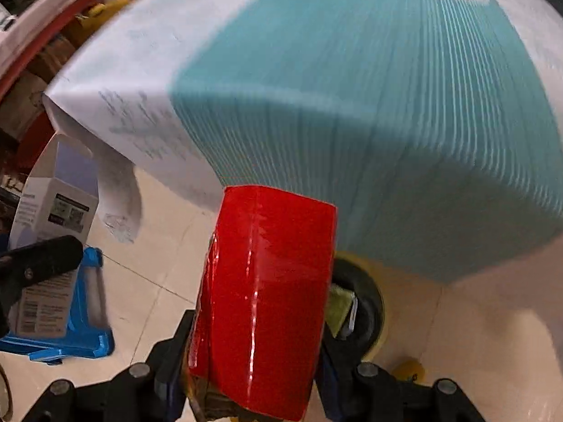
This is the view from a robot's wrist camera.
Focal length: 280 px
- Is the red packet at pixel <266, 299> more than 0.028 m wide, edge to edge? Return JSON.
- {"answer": true}
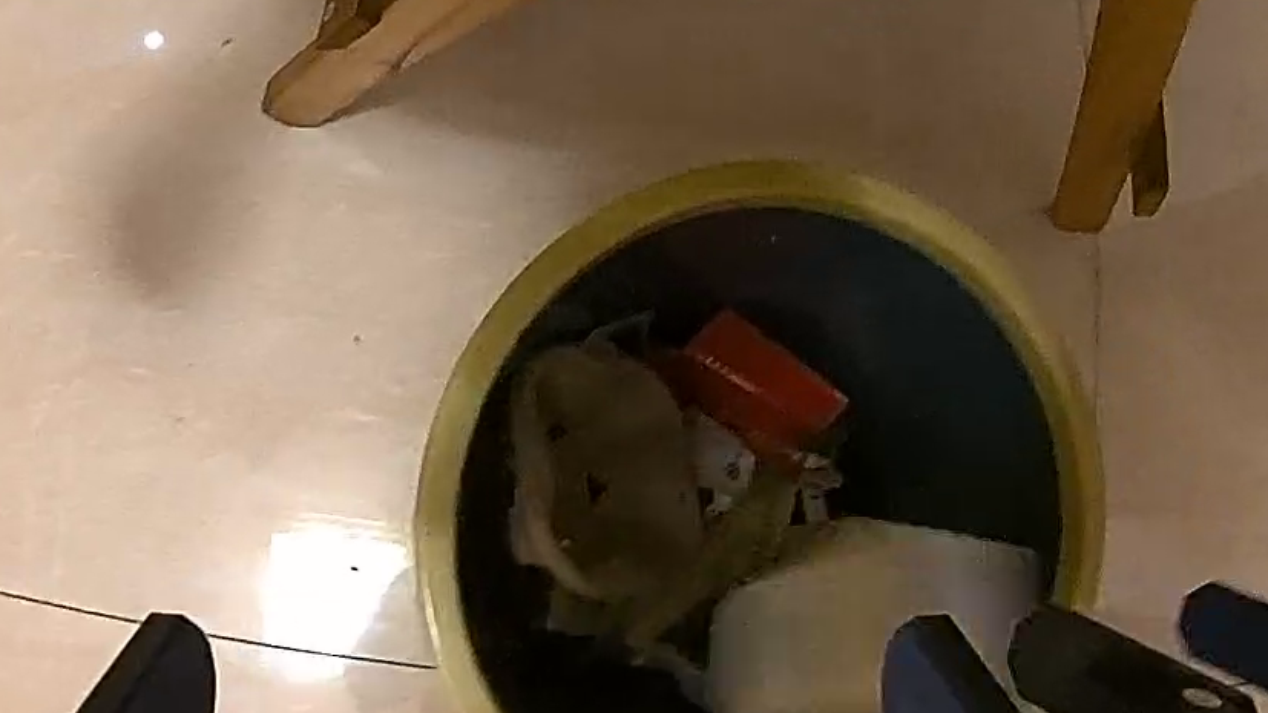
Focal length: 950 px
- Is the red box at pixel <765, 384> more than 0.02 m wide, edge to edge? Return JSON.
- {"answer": true}
